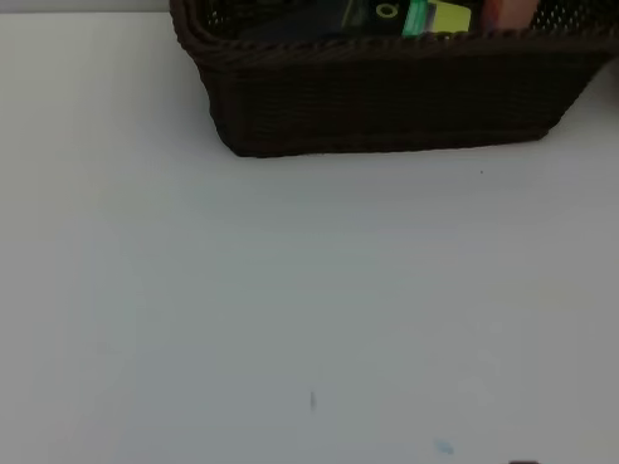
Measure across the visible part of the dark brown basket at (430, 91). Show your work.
Physical size ≈ 24.5 cm
Edges: (201, 78), (590, 78)
Size in pixels = 590 − 201 = 389 px
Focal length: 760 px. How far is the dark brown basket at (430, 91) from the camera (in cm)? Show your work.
Distance = focal length × physical size / size in pixels = 760 × 24.5 / 389 = 47.9 cm
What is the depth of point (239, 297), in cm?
46.8
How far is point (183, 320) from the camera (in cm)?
45.6
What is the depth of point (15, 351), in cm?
44.1
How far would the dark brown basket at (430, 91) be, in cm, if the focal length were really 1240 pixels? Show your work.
Distance = focal length × physical size / size in pixels = 1240 × 24.5 / 389 = 78.1 cm
